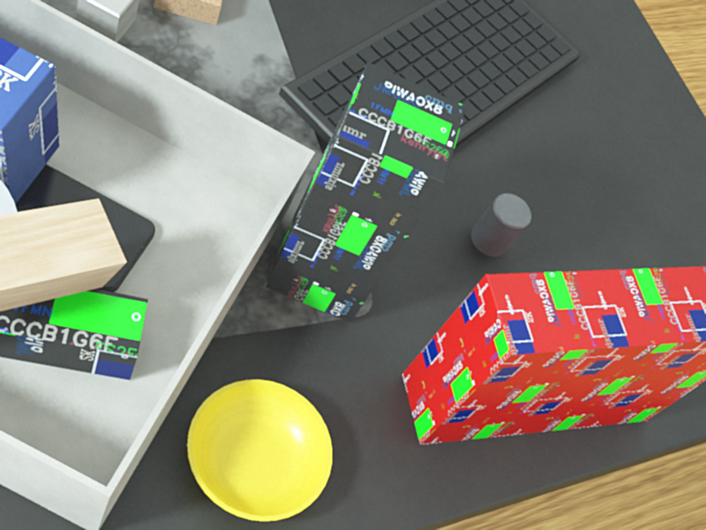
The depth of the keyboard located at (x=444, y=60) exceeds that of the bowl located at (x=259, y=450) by 23.5cm.
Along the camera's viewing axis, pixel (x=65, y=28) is 74.7cm out.
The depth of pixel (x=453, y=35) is 95.0cm.
